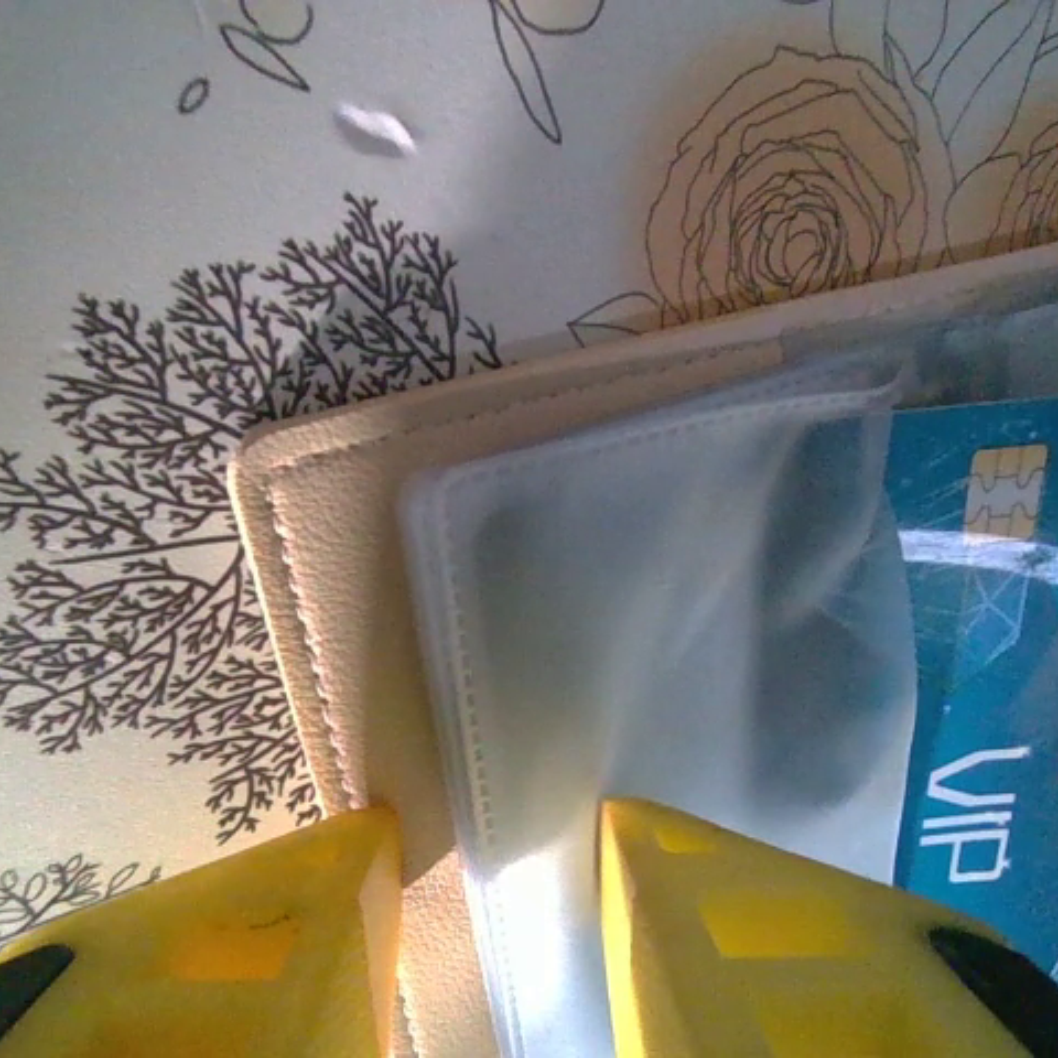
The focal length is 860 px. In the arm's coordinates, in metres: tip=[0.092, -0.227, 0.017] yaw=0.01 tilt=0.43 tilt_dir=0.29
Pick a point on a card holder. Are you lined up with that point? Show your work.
Card holder: at (331, 554)
Where the gripper would land: (497, 844)
Error right in the picture ≈ -0.015 m
Error up in the picture ≈ 0.035 m
Picture right, in the arm's axes = (cos(yaw), sin(yaw)) = (cos(0.01), sin(0.01)) = (1.000, 0.010)
Picture up, in the arm's axes = (-sin(yaw), cos(yaw)) = (-0.010, 1.000)
Move = error right * picture right + error up * picture up = -0.015 * (1.000, 0.010) + 0.035 * (-0.010, 1.000) = (-0.015, 0.035) m
Target = tip + move = (0.092, -0.227) + (-0.015, 0.035) = (0.077, -0.192) m
Distance to move = sqrt((-0.015)^2 + 0.035^2) = 0.038 m
Lined up (within 0.02 m)? 0.038 >= 0.02, so no
